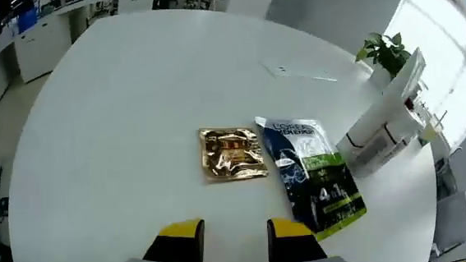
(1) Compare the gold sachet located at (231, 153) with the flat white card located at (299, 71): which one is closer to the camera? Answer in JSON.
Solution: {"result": "gold sachet"}
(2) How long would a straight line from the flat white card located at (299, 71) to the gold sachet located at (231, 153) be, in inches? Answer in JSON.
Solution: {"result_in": 12.2}
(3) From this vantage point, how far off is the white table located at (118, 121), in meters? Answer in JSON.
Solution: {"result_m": 0.155}
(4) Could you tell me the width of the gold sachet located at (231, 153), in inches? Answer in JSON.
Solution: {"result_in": 2.4}
